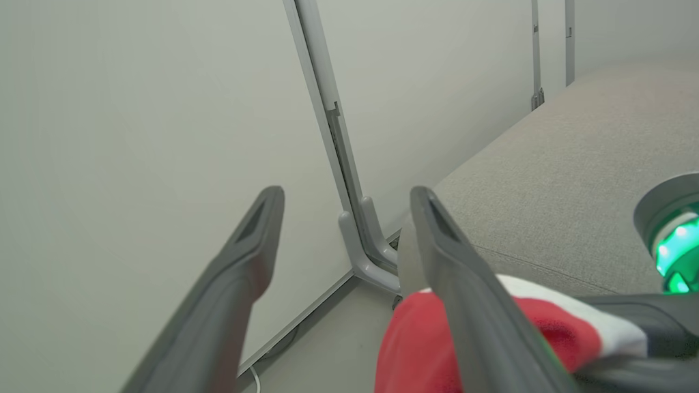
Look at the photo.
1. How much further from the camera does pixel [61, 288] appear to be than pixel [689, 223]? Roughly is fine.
Something like 0.37 m.
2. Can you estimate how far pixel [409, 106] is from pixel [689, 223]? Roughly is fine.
Close to 0.84 m.
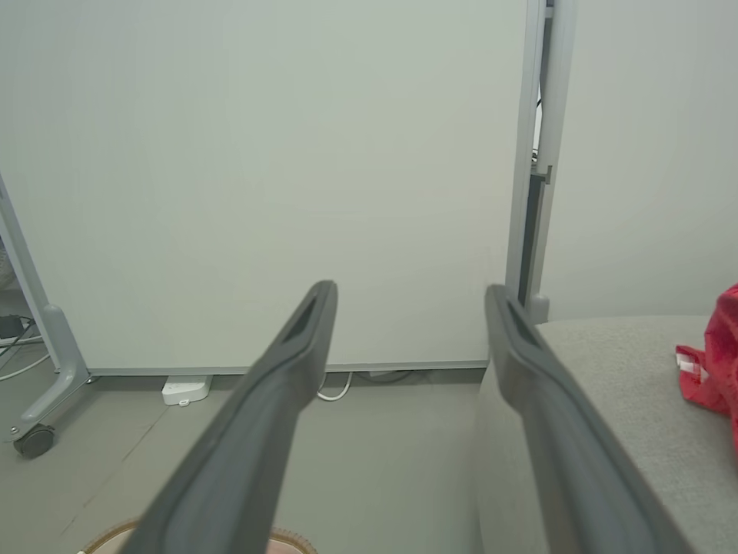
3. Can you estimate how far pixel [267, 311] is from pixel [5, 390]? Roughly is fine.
Close to 0.75 m.
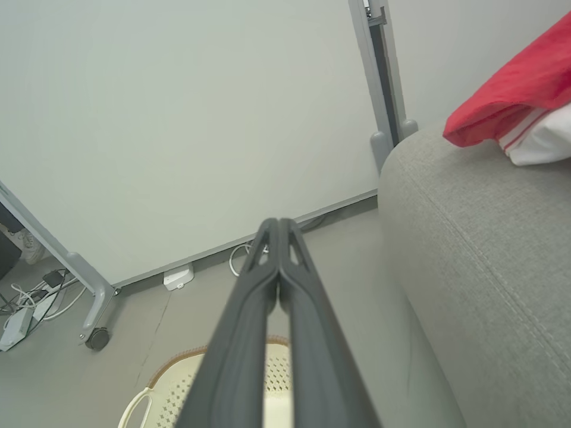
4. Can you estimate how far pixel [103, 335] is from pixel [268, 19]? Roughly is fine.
Close to 0.95 m.
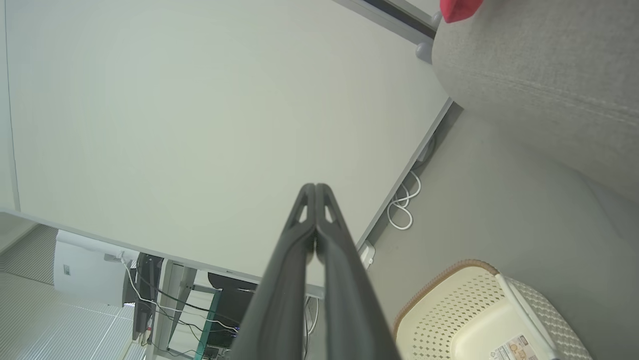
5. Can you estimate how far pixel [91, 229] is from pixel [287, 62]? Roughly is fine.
Close to 0.89 m.
